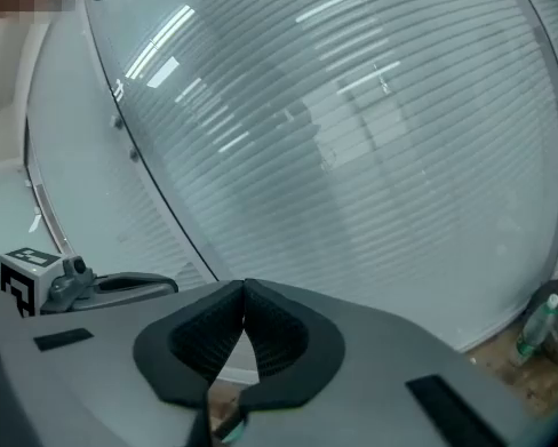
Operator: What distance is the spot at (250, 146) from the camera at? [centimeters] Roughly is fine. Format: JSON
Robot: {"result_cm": 28}
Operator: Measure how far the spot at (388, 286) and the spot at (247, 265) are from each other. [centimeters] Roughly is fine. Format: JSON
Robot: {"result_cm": 33}
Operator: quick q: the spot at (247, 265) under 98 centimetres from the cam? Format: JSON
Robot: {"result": true}
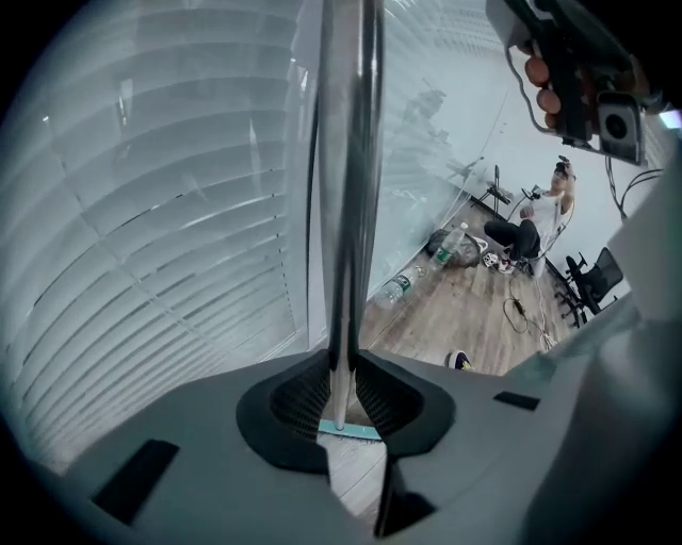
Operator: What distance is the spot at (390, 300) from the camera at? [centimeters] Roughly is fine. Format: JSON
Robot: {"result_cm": 68}
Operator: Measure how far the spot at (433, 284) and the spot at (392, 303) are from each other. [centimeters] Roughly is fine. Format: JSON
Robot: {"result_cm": 33}
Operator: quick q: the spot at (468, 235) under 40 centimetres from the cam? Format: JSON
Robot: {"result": false}
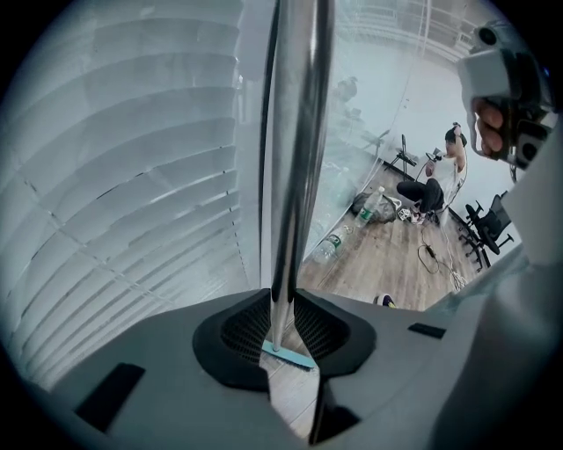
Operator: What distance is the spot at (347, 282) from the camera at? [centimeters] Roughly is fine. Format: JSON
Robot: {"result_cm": 63}
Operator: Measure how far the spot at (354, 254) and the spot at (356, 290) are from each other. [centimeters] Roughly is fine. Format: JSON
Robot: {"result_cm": 24}
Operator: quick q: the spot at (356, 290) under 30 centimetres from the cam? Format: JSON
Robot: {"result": false}
